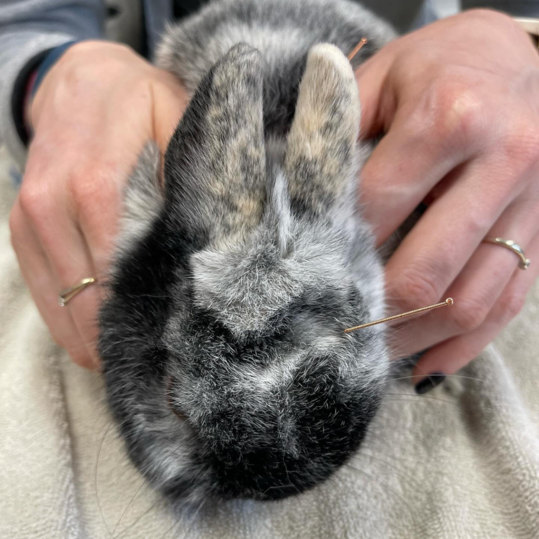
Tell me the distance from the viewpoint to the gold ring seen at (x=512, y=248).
21.6cm
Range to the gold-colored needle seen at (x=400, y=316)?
18.5cm
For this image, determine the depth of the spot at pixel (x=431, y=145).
19.8cm
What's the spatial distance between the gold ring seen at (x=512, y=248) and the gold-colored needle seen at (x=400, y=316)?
5.8cm
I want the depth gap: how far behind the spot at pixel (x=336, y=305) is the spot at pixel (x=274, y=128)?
3.4cm
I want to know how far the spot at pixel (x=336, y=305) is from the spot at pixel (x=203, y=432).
4.9cm
